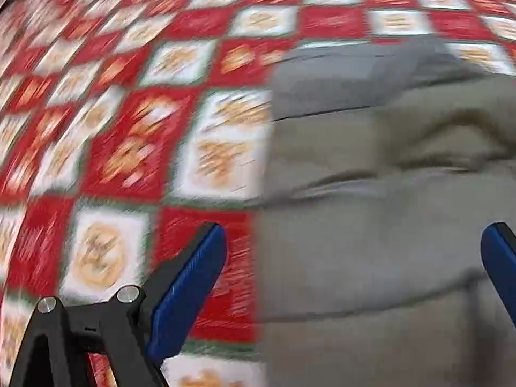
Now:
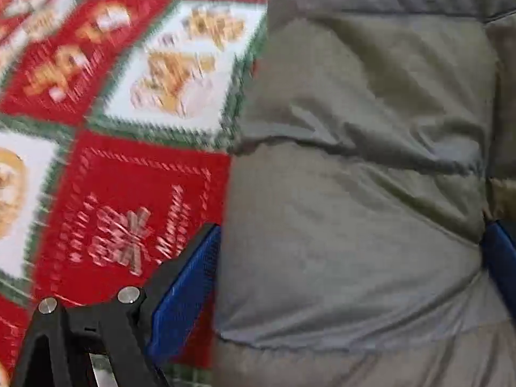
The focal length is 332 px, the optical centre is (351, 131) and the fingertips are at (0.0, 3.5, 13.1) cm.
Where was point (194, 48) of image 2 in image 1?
[228, 134]
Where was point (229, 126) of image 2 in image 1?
[267, 192]
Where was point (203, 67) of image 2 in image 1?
[239, 149]
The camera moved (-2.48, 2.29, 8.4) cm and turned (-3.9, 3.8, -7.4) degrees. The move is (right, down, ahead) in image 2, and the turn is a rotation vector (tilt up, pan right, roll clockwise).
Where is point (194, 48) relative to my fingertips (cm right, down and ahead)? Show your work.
Same point in image 1: (228, 134)
Lens distortion: too large to triangulate
Estimated depth ~ 19.3 cm
Right of the camera ~ -10.2 cm
Down from the camera ~ -5.4 cm
Offset = (right, down, depth) - fingertips = (-10.2, -5.4, 19.3) - (0.0, 3.5, 13.1) = (-10.2, -8.9, 6.2) cm
Between the fingers? no
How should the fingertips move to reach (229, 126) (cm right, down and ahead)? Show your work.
Same point in image 1: (267, 192)
Lens distortion: too large to triangulate
Estimated depth ~ 16.1 cm
Right of the camera ~ -6.2 cm
Down from the camera ~ -0.3 cm
Offset = (right, down, depth) - fingertips = (-6.2, -0.3, 16.1) - (0.0, 3.5, 13.1) = (-6.2, -3.8, 3.0) cm
Between the fingers? no
